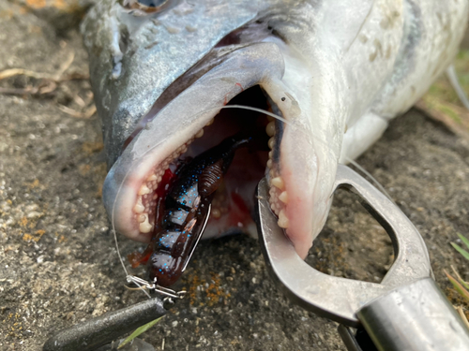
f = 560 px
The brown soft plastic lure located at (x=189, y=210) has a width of 0.014 m.
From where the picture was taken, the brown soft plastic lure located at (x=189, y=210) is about 0.176 m away.
